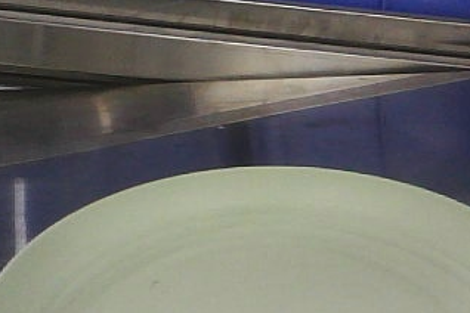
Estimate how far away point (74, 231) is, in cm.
33.7
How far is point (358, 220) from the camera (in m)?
0.365
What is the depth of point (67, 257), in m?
0.329
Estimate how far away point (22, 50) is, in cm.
60.8
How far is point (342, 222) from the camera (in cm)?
36.8
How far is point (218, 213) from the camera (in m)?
0.377
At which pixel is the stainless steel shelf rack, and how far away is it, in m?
(15, 95), 0.668 m
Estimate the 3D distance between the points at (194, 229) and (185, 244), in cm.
1.1
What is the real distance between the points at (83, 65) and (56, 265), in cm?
32.6
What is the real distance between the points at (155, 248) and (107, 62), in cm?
29.9
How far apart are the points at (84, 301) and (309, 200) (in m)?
0.126
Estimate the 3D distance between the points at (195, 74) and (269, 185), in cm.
27.1
